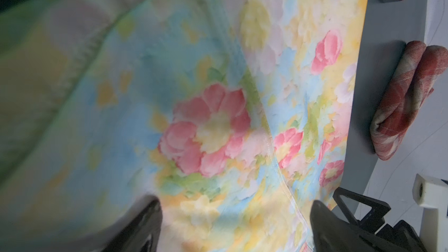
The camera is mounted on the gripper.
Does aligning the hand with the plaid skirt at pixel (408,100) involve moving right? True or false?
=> True.
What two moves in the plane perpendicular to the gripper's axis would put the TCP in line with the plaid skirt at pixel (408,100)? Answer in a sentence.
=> The alignment correction needed for the plaid skirt at pixel (408,100) in the tool frame is 34 centimeters right and 5 centimeters down.
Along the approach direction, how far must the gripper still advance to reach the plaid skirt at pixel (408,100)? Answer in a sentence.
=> Moving straight along its axis, the tool tip reaches the level of the plaid skirt at pixel (408,100) after 26 centimeters.
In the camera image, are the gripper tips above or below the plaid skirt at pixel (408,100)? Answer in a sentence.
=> The gripper tips appear below the plaid skirt at pixel (408,100) in the camera image.
